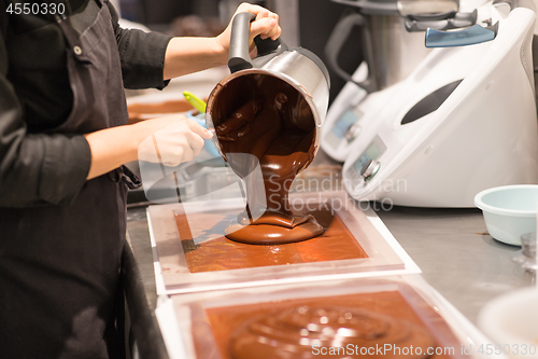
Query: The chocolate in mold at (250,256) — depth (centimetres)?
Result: The chocolate in mold at (250,256) sits about 109.9 cm away.
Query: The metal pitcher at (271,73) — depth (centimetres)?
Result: The metal pitcher at (271,73) sits about 102.2 cm away.
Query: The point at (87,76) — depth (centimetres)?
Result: The point at (87,76) sits about 97.2 cm away.
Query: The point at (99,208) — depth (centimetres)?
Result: The point at (99,208) sits about 105.0 cm away.
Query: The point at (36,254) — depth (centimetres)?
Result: The point at (36,254) sits about 99.1 cm away.
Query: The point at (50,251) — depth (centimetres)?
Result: The point at (50,251) sits about 99.7 cm away.
